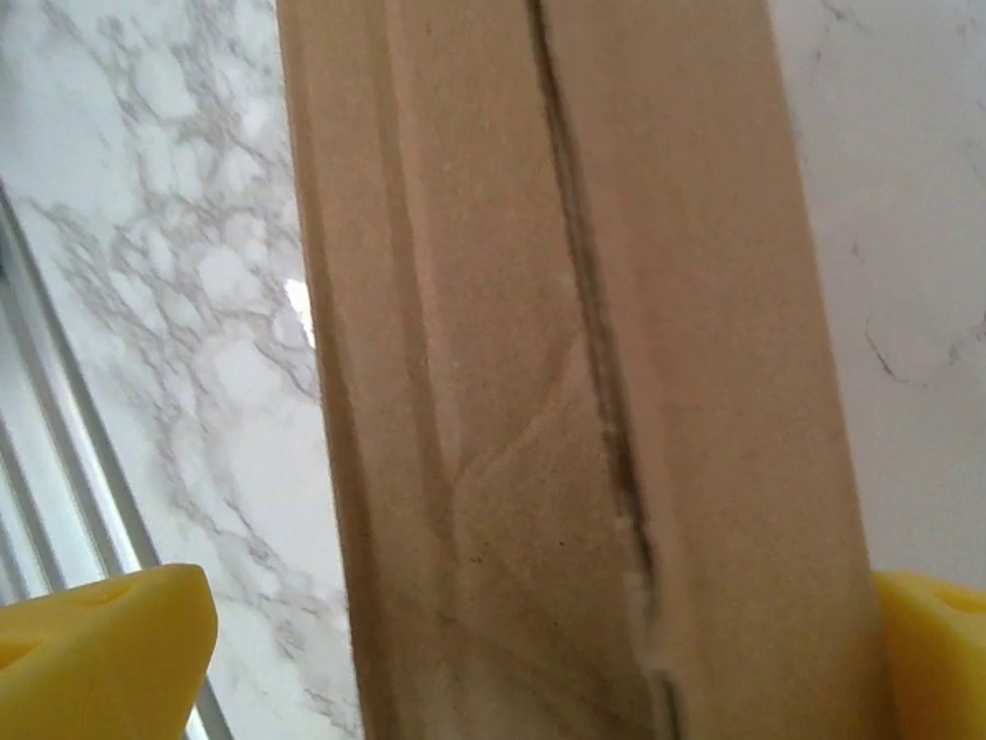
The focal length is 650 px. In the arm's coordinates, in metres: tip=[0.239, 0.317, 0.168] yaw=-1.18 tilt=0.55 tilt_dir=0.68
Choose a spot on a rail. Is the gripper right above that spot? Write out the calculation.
Rail: pixel (42, 445)
Going straight down, the gripper lands at: (531, 600)
Offset right in the image ≈ -0.251 m
Offset up in the image ≈ 0.010 m
Image right, in the arm's axes = (cos(yaw), sin(yaw)) = (cos(-1.18), sin(-1.18)) = (0.381, -0.925)
Image up, in the arm's axes = (-sin(yaw), cos(yaw)) = (0.925, 0.381)
Move = offset right × image right + offset up × image up = -0.251 × (0.381, -0.925) + 0.010 × (0.925, 0.381) = (-0.086, 0.236) m
Goal = tip + move = (0.239, 0.317) + (-0.086, 0.236) = (0.153, 0.553) m
Length of the move = √((-0.086)² + 0.236²) = 0.251 m
Lined up (within 0.02 m)? 0.251 ≥ 0.02, so no
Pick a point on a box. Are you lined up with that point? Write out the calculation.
Box: pixel (544, 363)
Going straight down, the gripper lands at: (531, 600)
Offset right in the image ≈ 0.005 m
Offset up in the image ≈ 0.033 m
Image right, in the arm's axes = (cos(yaw), sin(yaw)) = (cos(-1.18), sin(-1.18)) = (0.381, -0.925)
Image up, in the arm's axes = (-sin(yaw), cos(yaw)) = (0.925, 0.381)
Move = offset right × image right + offset up × image up = 0.005 × (0.381, -0.925) + 0.033 × (0.925, 0.381) = (0.032, 0.008) m
Goal = tip + move = (0.239, 0.317) + (0.032, 0.008) = (0.271, 0.325) m
Length of the move = √(0.032² + 0.008²) = 0.033 m
Lined up (within 0.02 m)? 0.033 ≥ 0.02, so no
